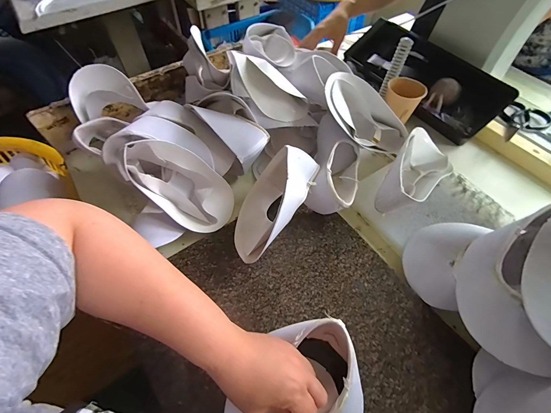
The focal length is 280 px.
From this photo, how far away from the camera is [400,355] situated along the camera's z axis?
35.3cm

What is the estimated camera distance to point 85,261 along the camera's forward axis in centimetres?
24.7

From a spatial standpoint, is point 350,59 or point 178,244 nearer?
point 178,244

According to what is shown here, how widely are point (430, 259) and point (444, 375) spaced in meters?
0.141

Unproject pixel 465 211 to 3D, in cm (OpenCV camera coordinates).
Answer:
(30.7, 0.8, 45.4)

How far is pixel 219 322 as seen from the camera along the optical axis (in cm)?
28.3

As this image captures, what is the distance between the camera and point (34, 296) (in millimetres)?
196

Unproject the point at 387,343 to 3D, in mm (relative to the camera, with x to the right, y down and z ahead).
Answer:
(142, 175, 360)

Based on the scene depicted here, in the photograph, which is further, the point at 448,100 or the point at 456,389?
the point at 448,100

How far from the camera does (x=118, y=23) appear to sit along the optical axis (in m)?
1.205

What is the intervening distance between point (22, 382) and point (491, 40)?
818 mm

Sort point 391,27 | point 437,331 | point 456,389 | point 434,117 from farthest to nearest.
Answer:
point 391,27 → point 434,117 → point 437,331 → point 456,389

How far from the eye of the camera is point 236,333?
283 mm

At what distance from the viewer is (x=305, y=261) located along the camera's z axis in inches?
16.50

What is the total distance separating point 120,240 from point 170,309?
0.265ft

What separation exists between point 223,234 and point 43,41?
158.4cm

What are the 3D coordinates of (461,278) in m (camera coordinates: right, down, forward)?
(0.232, 0.090, 0.352)

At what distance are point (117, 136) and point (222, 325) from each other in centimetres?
33.3

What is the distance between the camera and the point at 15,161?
0.638m

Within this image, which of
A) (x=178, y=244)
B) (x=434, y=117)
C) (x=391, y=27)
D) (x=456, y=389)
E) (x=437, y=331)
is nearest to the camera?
(x=456, y=389)

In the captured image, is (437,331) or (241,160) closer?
(437,331)

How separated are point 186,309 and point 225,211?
0.719 ft

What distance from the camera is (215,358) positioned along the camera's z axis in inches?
10.66
